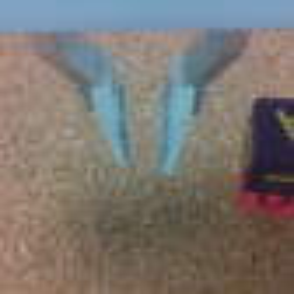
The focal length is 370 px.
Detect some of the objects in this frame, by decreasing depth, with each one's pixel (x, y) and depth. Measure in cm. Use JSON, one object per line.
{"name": "red block", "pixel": [250, 201], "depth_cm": 21.3}
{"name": "dark purple block", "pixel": [271, 124], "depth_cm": 17.3}

